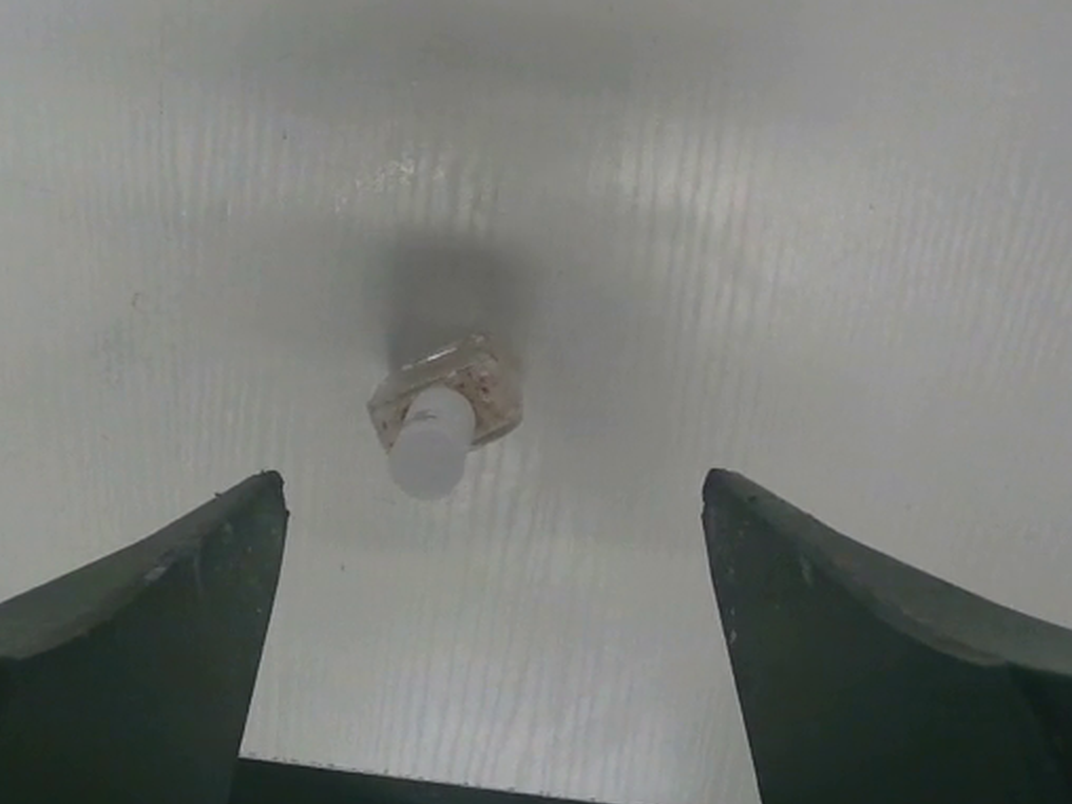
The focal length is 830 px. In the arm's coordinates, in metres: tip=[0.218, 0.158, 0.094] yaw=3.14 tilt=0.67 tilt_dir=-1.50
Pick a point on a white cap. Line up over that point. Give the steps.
White cap: pixel (435, 437)
Where the gripper would land: (508, 417)
Error right in the image ≈ -0.014 m
Error up in the image ≈ 0.003 m
Image right, in the arm's axes = (cos(yaw), sin(yaw)) = (cos(3.14), sin(3.14)) = (-1.000, 0.002)
Image up, in the arm's axes = (-sin(yaw), cos(yaw)) = (-0.002, -1.000)
Move = error right × image right + error up × image up = -0.014 × (-1.000, 0.002) + 0.003 × (-0.002, -1.000) = (0.014, -0.003) m
New position = tip + move = (0.218, 0.158) + (0.014, -0.003) = (0.232, 0.155) m
Length of the move = √(0.014² + (-0.003)²) = 0.014 m
Lined up before the move (within 0.02 m)? 0.014 < 0.02, so yes
